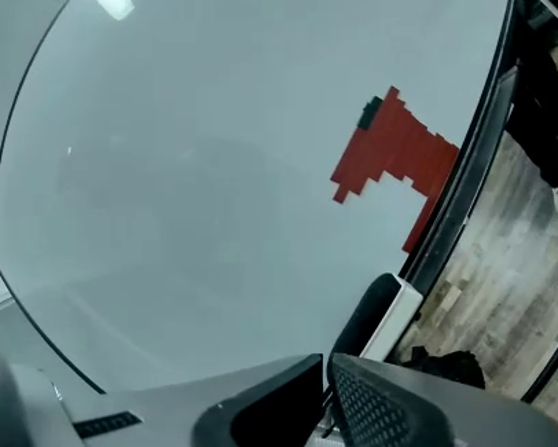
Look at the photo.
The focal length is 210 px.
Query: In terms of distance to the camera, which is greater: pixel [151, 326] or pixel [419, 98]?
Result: Pixel [151, 326]
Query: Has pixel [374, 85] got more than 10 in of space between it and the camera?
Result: No
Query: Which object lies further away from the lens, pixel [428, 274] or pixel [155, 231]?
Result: Pixel [155, 231]
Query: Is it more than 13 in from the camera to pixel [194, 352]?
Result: No
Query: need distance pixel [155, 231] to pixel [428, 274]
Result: 10.0 in
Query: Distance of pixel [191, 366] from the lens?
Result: 8.1 in
